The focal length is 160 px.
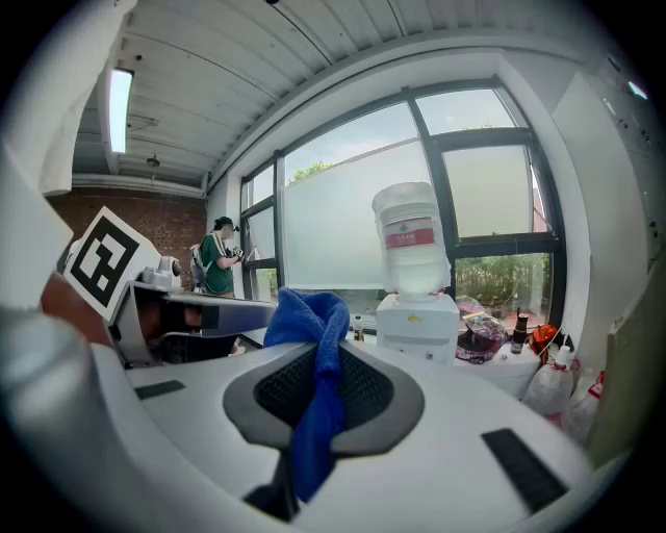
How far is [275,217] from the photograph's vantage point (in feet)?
6.099

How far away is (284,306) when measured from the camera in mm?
118

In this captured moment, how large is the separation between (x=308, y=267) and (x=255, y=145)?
1.777 metres

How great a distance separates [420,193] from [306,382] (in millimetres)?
650

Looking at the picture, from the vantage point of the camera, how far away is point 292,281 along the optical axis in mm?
1885

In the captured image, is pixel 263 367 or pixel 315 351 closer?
pixel 263 367

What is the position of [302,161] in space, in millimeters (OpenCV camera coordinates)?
(-357, -1254, 1723)

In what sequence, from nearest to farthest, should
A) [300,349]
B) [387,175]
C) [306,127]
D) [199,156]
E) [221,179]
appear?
1. [300,349]
2. [387,175]
3. [306,127]
4. [199,156]
5. [221,179]

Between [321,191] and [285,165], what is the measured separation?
2.681 feet

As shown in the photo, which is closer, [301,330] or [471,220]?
[301,330]

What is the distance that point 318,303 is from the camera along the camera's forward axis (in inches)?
4.79

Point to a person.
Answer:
(219, 260)

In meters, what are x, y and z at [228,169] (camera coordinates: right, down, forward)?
(-1.725, -1.589, 2.129)

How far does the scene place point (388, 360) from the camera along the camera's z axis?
7.0 centimetres

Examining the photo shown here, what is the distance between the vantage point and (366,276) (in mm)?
1374

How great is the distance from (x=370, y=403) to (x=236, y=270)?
8.870ft

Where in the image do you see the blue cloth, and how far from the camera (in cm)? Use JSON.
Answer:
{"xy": [312, 323], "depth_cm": 10.7}

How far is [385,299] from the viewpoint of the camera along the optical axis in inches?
27.15

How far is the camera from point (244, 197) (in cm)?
235.4
